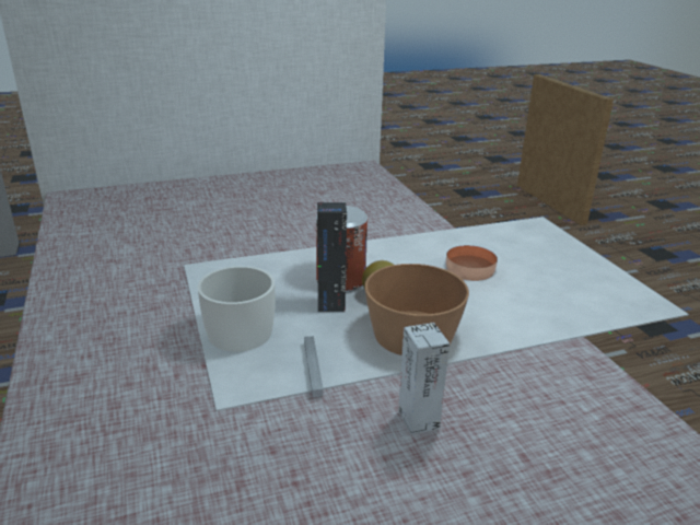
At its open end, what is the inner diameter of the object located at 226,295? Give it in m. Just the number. 0.088
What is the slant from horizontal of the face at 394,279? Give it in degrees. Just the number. 80
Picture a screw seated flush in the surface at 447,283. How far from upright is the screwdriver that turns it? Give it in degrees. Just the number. 81
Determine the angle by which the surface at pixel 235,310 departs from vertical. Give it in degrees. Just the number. 0
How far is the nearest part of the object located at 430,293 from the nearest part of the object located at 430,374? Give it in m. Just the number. 0.073
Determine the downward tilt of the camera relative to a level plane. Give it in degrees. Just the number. 28
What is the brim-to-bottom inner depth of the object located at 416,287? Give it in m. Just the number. 0.066
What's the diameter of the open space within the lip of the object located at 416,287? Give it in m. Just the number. 0.125
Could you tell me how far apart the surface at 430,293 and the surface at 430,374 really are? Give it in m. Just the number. 0.235
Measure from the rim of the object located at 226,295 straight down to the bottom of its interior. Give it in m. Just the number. 0.067
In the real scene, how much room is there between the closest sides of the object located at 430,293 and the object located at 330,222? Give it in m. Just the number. 0.038
